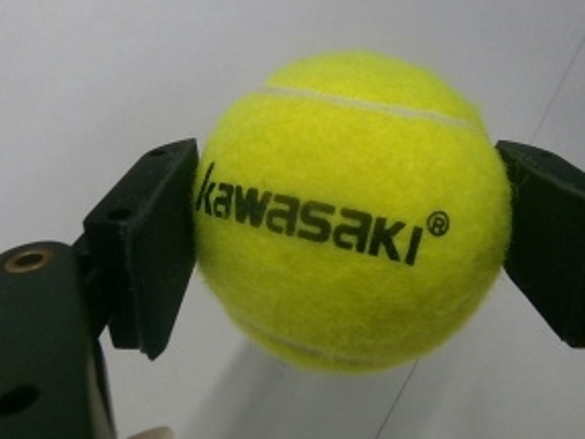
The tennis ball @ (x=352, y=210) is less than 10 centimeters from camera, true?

Yep.

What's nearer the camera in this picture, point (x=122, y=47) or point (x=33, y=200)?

Point (x=33, y=200) is closer to the camera.

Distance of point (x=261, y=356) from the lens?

Roughly 15.9 centimeters from the viewpoint.

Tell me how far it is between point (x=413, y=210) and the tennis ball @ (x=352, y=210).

The distance is about 1.1 centimeters.

